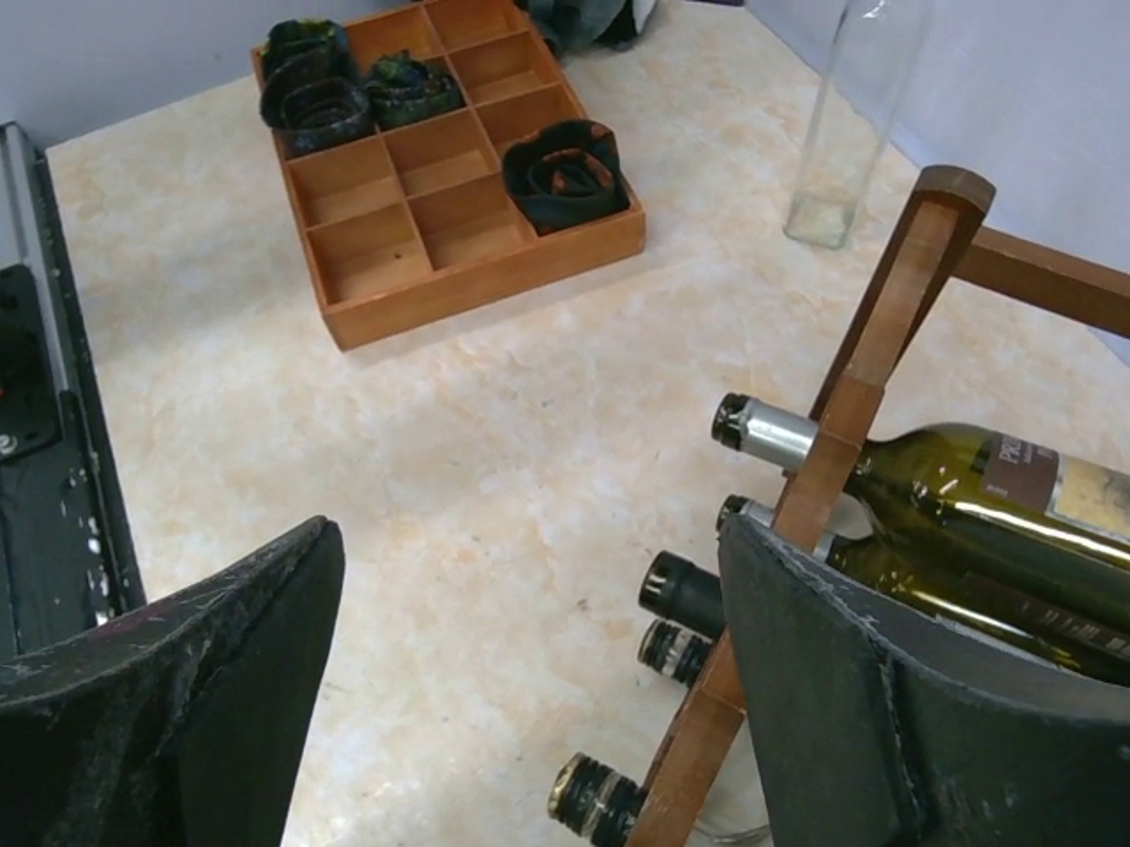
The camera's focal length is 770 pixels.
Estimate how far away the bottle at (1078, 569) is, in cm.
32.3
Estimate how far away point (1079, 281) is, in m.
0.30
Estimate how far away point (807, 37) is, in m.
0.73
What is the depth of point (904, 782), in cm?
7.5
